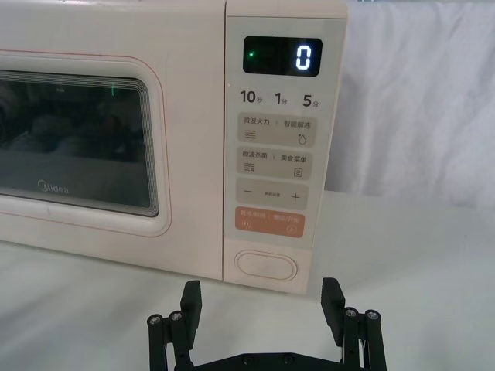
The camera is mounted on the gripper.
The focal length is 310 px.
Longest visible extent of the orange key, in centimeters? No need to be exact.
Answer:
Estimated 6 cm.
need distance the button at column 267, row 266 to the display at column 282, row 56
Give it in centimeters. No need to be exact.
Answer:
About 18 cm.
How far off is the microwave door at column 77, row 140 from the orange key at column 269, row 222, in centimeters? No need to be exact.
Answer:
19 cm or so.
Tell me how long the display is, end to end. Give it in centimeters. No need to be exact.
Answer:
I'd guess 5 cm.
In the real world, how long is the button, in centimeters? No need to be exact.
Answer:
Probably 6 cm.
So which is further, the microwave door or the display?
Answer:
I think the microwave door.
